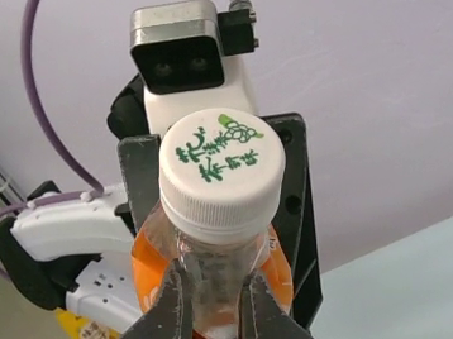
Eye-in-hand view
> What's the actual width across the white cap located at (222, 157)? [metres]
0.027
